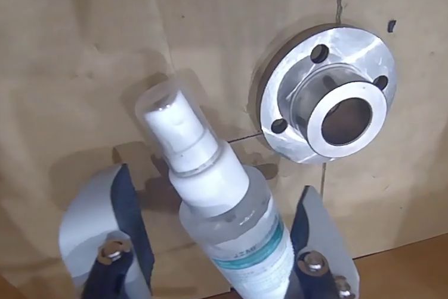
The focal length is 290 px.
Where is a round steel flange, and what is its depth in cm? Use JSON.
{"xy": [327, 95], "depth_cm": 10.6}
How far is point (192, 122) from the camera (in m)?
0.096
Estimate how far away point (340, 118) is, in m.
0.114
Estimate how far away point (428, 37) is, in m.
0.120
